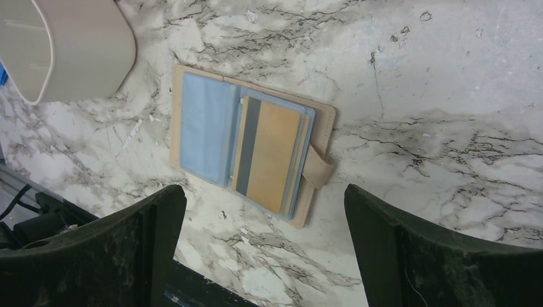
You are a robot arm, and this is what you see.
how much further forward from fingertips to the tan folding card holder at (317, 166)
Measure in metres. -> 0.042
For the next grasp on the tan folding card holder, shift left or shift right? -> right
